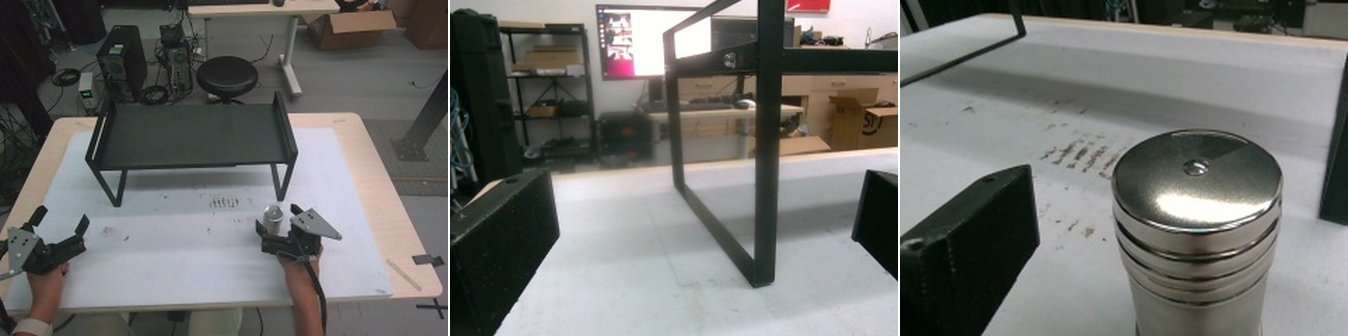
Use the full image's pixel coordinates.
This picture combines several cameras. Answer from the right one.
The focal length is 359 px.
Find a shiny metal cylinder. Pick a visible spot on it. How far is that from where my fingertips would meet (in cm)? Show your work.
Where the fingertips would meet: at (1197, 178), depth ~ 11.2 cm
Shiny metal cylinder: at (1197, 233), depth ~ 7.1 cm
Forward = object depth - fingertip depth = 7.1 - 11.2 = -4.1 cm
Right of the fingertips ~ -0.3 cm
Down from the fingertips ~ 0.8 cm
Distance = sqrt(forward**2 + right**2 + down**2) = sqrt((-4.1)**2 + (-0.3)**2 + 0.8**2) = 4.2 cm
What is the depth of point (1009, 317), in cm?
14.4
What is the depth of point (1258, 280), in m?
0.09
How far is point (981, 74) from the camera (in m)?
0.36
